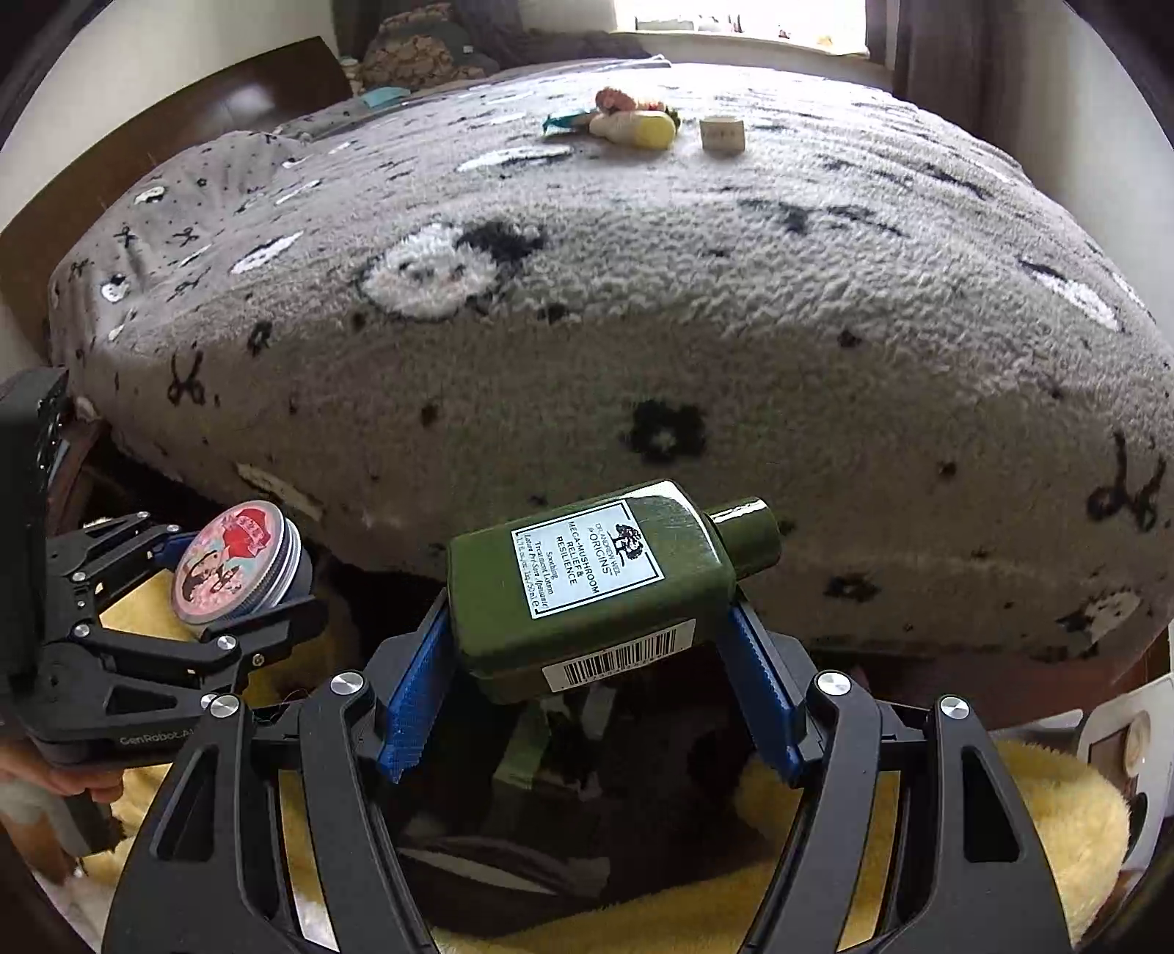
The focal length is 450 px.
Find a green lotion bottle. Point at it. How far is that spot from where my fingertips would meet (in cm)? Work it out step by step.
Where the fingertips would meet: at (588, 607), depth ≈ 12.9 cm
Green lotion bottle: at (595, 580), depth ≈ 9.6 cm
Ahead = object depth - fingertip depth = 9.6 - 12.9 = -3.3 cm
Right of the fingertips ≈ 0.1 cm
Down from the fingertips ≈ -1.5 cm
Straight-line distance = √(ahead² + right² + down²) = √((-3.3)² + 0.1² + (-1.5)²) = 3.6 cm
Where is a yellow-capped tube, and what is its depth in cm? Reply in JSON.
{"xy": [635, 129], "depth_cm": 26.0}
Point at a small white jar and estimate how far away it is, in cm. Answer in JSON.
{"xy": [721, 134], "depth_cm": 24.3}
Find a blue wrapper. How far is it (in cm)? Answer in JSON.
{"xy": [562, 123], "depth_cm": 30.7}
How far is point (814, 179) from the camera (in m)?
0.209
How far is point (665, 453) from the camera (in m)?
0.164
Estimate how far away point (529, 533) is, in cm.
10.7
